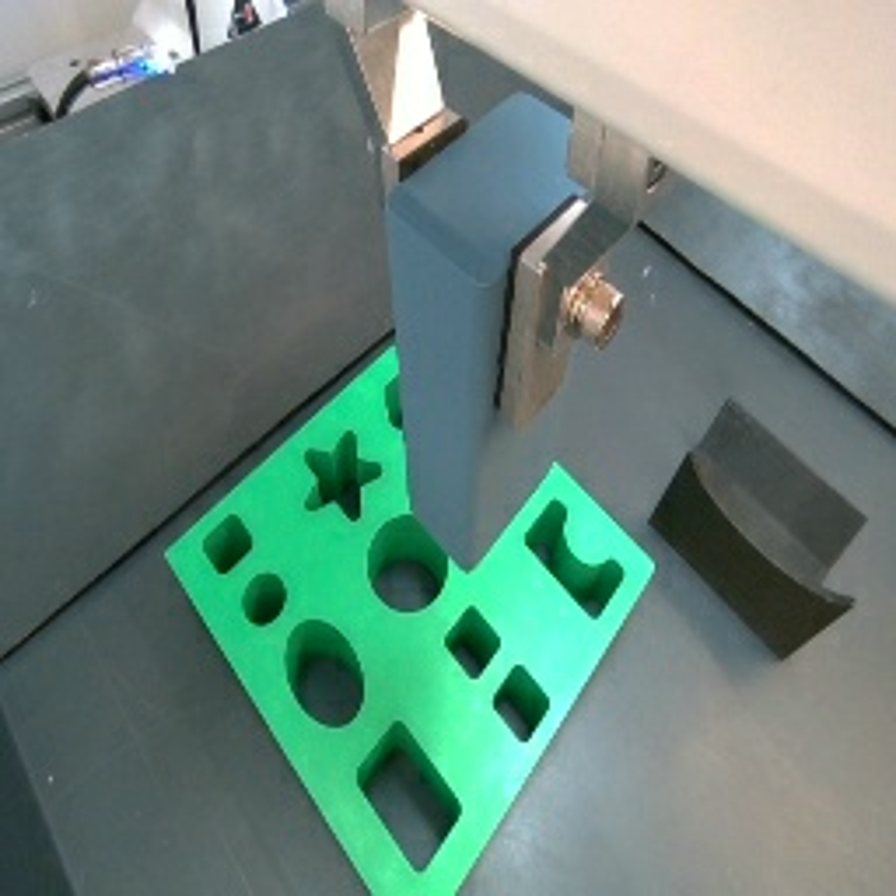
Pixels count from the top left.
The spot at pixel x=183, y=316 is 0.082m above the table.
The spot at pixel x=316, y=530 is 0.049m above the table.
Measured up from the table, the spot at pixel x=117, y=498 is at 0.031m.
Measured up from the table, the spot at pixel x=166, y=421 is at 0.045m.
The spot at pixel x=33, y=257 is 0.146m above the table.
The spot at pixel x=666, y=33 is 0.349m above the table.
